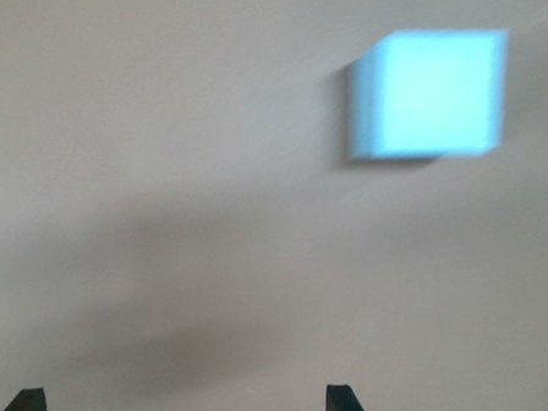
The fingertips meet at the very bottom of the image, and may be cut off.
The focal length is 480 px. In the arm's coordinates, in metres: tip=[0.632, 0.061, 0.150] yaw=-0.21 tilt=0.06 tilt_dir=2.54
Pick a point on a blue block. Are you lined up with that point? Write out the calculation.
Blue block: at (428, 92)
Spot straight below the gripper: (212, 290)
Offset right in the picture ≈ 0.118 m
Offset up in the picture ≈ 0.117 m
Picture right, in the arm's axes = (cos(yaw), sin(yaw)) = (cos(-0.21), sin(-0.21)) = (0.978, -0.208)
Picture up, in the arm's axes = (-sin(yaw), cos(yaw)) = (0.208, 0.978)
Move = offset right × picture right + offset up × picture up = 0.118 × (0.978, -0.208) + 0.117 × (0.208, 0.978) = (0.140, 0.090) m
New position = tip + move = (0.632, 0.061) + (0.140, 0.090) = (0.772, 0.151) m
Length of the move = √(0.140² + 0.090²) = 0.166 m
Lined up (within 0.02 m)? 0.166 ≥ 0.02, so no
